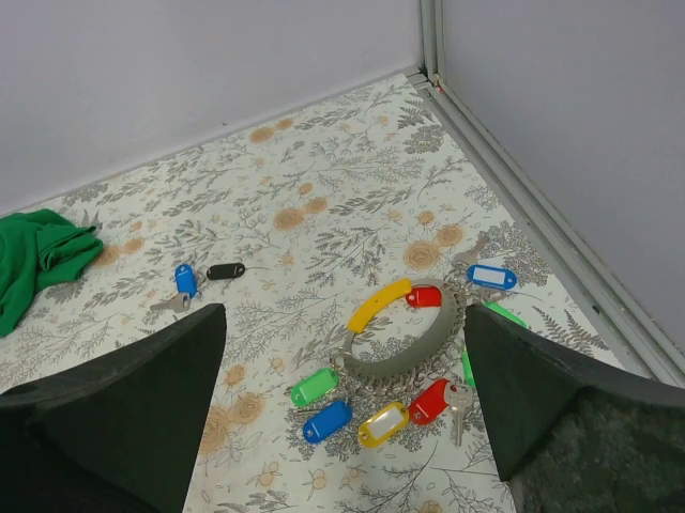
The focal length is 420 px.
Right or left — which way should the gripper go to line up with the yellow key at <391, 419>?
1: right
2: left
1: right
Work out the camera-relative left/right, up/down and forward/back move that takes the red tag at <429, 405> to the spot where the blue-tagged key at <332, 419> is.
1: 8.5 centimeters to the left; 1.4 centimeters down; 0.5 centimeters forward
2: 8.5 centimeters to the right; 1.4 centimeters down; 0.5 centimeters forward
1: 8.5 centimeters to the left; 1.4 centimeters down; 0.5 centimeters forward
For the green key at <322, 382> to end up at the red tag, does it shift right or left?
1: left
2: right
2: right
